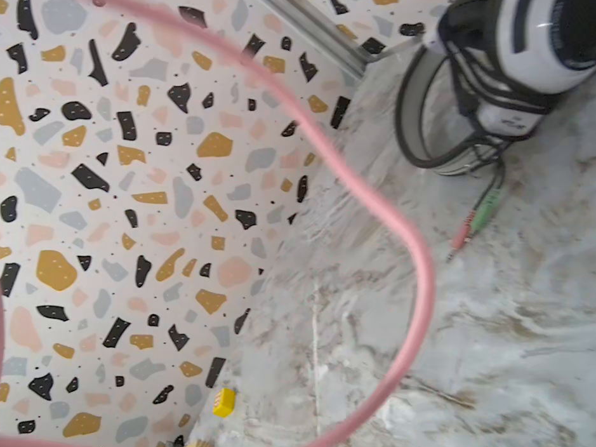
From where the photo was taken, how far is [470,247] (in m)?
0.381

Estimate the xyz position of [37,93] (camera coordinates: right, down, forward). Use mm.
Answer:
(-397, -183, 625)

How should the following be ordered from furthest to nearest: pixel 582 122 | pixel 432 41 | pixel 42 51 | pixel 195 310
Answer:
pixel 195 310 > pixel 42 51 > pixel 432 41 > pixel 582 122

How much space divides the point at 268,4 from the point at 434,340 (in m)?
0.594

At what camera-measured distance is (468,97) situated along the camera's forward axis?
1.216ft

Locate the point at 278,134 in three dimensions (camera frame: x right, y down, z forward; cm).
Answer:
(-4.0, -14.5, 77.1)

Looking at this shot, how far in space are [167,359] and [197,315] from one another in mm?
90

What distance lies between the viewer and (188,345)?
0.737m

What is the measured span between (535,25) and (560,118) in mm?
82

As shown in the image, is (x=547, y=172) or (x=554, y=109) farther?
(x=554, y=109)

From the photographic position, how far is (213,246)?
742 millimetres

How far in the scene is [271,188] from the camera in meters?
0.775

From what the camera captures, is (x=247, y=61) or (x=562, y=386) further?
(x=247, y=61)

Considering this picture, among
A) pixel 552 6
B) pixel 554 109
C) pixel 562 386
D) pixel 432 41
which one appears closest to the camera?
pixel 562 386

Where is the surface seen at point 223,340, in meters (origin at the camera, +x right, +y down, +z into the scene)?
(-0.141, 0.202, 0.760)

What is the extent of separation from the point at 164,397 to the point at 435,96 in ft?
2.026

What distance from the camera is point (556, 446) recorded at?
10.07 inches

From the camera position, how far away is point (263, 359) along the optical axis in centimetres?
58.1

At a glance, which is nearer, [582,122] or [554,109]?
[582,122]

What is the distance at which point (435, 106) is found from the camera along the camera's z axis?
0.529 metres

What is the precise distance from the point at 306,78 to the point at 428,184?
389mm

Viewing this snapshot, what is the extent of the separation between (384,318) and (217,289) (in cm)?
39.9

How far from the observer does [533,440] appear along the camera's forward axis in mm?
266
